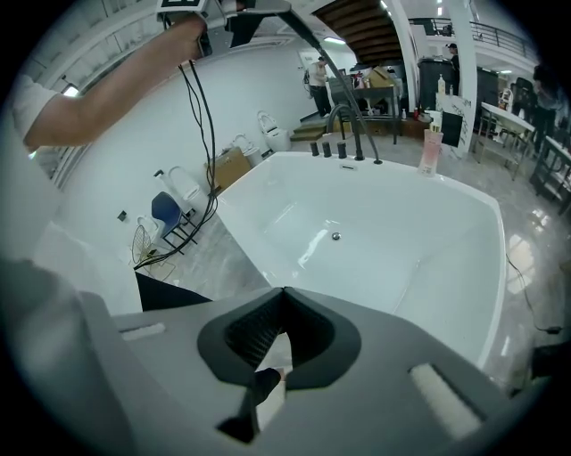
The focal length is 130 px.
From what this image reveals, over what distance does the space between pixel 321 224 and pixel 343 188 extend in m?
0.348

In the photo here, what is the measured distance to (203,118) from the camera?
78.54 inches

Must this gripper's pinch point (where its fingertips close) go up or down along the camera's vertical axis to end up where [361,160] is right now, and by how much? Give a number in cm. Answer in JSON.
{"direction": "up", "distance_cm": 38.3}

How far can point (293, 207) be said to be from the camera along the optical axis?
1.267 meters

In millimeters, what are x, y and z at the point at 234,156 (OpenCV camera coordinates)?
(-845, -1118, 2005)

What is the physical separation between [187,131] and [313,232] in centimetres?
294.9

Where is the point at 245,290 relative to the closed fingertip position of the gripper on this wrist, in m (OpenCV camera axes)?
(-0.327, 0.512, 0.934)

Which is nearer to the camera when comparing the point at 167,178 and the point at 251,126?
the point at 167,178

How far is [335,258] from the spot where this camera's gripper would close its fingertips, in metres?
0.807

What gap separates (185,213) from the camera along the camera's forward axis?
99.09 inches

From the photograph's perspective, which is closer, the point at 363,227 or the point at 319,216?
the point at 363,227

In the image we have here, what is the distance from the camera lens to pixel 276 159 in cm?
111.5

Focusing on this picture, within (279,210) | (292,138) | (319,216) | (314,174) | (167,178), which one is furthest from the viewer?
(292,138)

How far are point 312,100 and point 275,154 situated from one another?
3.758 metres

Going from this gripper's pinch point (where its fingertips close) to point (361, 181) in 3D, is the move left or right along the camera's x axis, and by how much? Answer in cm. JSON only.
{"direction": "right", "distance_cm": 41.8}

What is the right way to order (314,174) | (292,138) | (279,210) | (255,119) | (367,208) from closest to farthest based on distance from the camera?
(367,208) → (314,174) → (279,210) → (255,119) → (292,138)

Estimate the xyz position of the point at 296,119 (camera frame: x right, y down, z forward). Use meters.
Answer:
(0.308, -2.873, 3.154)

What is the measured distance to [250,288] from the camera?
1.043 m

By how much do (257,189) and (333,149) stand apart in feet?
5.708

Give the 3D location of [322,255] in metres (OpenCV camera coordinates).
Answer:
(0.250, 0.212, 0.876)

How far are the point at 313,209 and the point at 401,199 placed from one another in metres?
0.665

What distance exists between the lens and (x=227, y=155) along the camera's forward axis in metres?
2.031

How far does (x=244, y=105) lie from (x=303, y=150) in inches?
66.60

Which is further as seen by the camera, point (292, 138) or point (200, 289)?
point (292, 138)

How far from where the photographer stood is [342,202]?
0.836 meters

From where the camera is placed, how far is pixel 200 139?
215.8 centimetres

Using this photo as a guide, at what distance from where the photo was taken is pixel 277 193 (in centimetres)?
121.2
